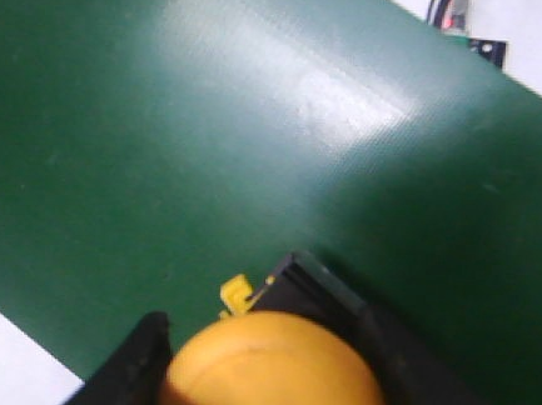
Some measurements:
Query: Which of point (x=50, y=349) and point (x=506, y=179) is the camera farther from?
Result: point (x=50, y=349)
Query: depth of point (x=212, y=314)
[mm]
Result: 186
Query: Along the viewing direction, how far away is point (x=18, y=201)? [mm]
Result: 199
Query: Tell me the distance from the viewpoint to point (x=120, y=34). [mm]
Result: 189
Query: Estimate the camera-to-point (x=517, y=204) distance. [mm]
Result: 167
